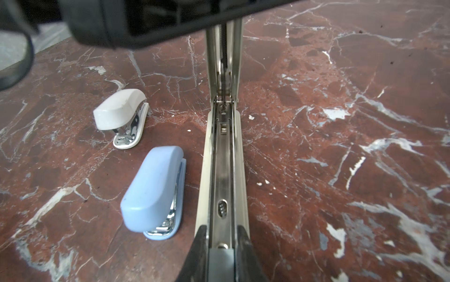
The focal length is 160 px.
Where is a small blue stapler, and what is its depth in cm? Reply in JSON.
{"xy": [152, 201], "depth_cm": 8.9}
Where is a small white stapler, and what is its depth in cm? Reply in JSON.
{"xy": [121, 114], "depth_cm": 14.4}
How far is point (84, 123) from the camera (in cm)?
19.4
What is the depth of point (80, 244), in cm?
11.8
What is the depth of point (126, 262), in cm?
10.8
